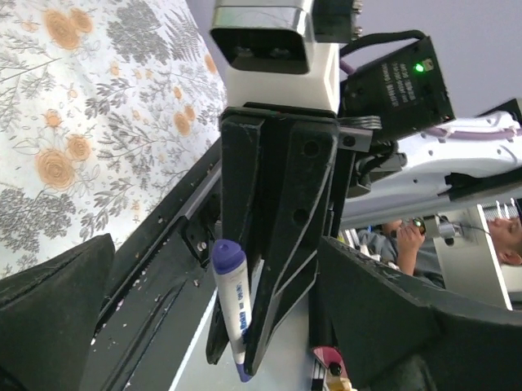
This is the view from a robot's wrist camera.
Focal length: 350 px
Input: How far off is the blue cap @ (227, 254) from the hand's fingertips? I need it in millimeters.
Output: 23
